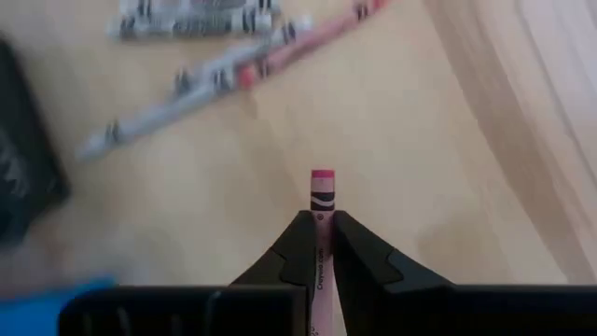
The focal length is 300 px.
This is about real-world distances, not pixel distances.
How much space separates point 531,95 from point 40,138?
260mm

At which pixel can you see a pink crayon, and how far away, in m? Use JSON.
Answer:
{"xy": [321, 202], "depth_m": 0.099}

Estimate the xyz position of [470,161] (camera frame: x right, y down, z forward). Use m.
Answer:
(0.097, -0.005, 0.168)

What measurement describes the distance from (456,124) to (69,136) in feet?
0.668

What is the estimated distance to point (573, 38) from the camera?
17.0 centimetres

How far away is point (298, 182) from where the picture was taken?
16.1 centimetres

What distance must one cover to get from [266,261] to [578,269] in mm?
207

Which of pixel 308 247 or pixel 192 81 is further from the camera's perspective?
pixel 192 81

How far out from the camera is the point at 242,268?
160 mm

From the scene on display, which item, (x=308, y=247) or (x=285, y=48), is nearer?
(x=308, y=247)

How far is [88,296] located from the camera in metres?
0.034

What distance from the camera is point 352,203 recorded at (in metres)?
0.163

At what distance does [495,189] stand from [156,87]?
0.192 m

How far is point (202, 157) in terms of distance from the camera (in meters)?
0.156

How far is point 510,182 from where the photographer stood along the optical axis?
17.0 cm

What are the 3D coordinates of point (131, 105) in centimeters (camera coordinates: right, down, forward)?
(-8.4, -3.3, 15.2)

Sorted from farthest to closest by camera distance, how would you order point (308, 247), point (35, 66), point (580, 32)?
point (580, 32), point (35, 66), point (308, 247)

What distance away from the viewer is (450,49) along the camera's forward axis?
0.165 metres
